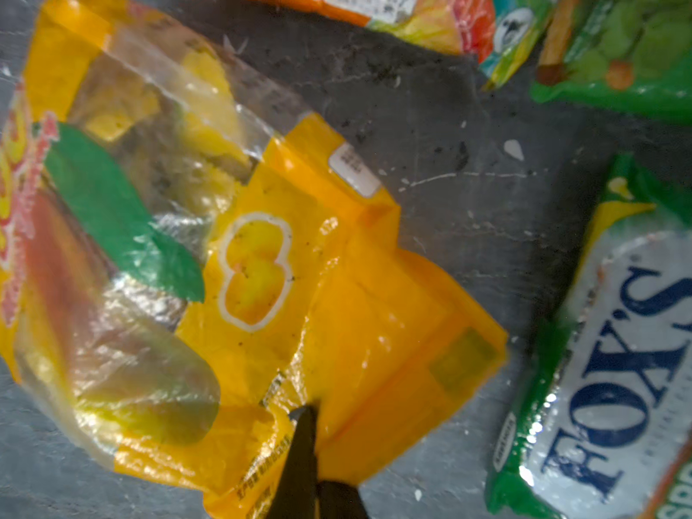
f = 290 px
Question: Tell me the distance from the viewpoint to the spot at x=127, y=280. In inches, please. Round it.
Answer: It's 3 in away.

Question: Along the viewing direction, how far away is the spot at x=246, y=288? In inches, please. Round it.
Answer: Its depth is about 3 in.

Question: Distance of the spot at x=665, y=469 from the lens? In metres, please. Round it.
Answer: Around 0.10 m.

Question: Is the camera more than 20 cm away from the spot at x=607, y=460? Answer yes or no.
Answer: no

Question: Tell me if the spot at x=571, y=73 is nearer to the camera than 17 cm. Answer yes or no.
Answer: yes

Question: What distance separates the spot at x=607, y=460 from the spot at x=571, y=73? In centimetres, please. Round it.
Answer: It's about 12 cm.

